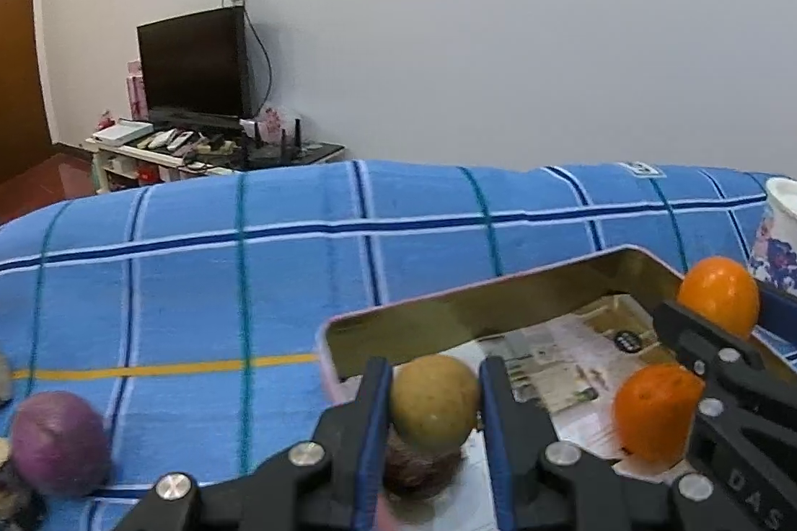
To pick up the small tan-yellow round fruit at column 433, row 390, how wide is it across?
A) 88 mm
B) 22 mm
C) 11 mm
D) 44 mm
B) 22 mm
